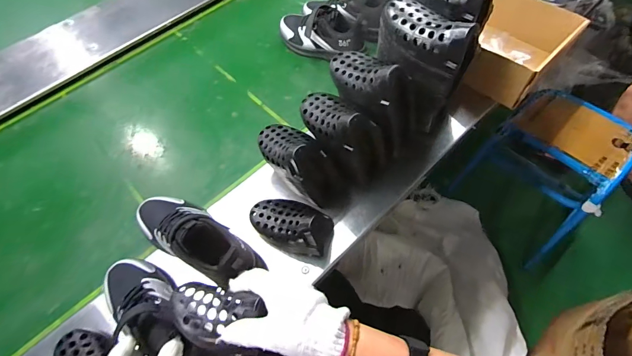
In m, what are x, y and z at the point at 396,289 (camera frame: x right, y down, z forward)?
(0.274, 0.376, 1.133)

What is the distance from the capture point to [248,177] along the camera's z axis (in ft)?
2.18

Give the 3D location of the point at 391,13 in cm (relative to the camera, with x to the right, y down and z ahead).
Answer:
(11.9, -25.8, 52.6)

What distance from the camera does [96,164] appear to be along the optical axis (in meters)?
0.72

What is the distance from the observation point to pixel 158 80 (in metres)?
0.87

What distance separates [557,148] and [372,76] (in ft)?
2.52

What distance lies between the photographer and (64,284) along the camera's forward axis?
0.59 metres

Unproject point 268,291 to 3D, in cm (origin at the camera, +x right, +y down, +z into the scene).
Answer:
(-7.2, 17.2, 50.8)

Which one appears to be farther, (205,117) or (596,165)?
(596,165)

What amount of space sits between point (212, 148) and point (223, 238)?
301mm

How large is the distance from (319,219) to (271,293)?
13.3 cm

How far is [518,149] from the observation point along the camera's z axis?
1.31 m

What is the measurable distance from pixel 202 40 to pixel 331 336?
879 mm

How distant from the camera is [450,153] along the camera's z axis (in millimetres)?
1338

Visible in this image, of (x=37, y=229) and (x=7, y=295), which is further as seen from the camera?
(x=37, y=229)

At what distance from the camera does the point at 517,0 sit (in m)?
0.79

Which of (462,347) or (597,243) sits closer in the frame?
(462,347)

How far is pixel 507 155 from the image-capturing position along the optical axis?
1.30 m

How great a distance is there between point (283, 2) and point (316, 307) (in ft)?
2.98

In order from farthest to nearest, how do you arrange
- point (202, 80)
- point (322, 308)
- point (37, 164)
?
point (202, 80) > point (37, 164) > point (322, 308)

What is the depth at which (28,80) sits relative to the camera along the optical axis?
87.6 centimetres

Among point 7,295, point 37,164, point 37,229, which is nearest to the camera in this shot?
point 7,295

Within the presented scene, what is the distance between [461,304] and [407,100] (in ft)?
2.62
